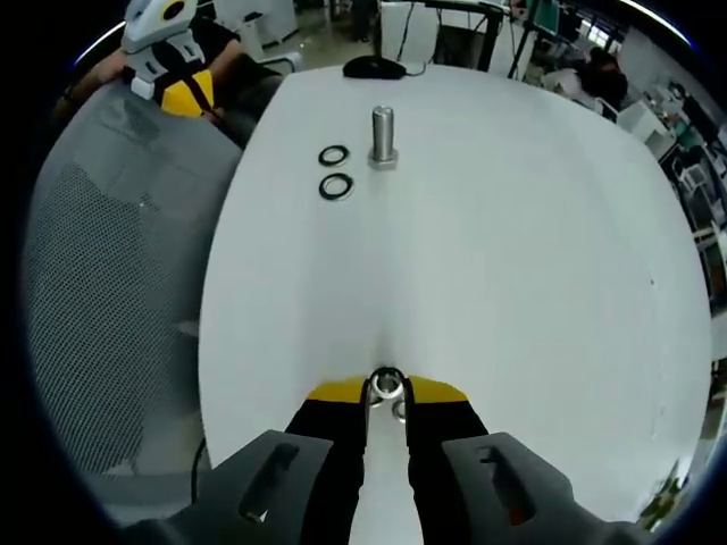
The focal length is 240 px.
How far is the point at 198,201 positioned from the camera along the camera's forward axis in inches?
8.52

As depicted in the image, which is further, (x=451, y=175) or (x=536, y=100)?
(x=536, y=100)

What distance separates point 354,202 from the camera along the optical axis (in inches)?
8.79

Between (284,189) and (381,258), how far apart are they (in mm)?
132

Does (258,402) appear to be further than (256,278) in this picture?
No

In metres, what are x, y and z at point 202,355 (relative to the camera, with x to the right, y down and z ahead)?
(-0.165, 0.078, 0.174)

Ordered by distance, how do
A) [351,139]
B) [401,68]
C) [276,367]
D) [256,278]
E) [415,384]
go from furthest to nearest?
[401,68] → [351,139] → [256,278] → [276,367] → [415,384]

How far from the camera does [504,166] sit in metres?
0.242

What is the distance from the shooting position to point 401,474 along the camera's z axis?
5.56 inches

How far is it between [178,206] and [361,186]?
8.12 inches

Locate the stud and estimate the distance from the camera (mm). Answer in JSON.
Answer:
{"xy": [382, 134], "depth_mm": 198}

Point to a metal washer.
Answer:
(386, 383)

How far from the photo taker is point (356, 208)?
0.221 m

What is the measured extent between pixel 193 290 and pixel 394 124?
12.38 inches

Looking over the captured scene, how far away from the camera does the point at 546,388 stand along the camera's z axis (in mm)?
159

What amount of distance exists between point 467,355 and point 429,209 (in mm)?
136

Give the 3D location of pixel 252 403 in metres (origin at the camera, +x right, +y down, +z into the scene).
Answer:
(-0.105, 0.110, 0.161)

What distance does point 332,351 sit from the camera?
0.177 meters

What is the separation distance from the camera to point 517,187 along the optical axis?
0.757 ft

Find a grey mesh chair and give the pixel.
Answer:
(102, 284)
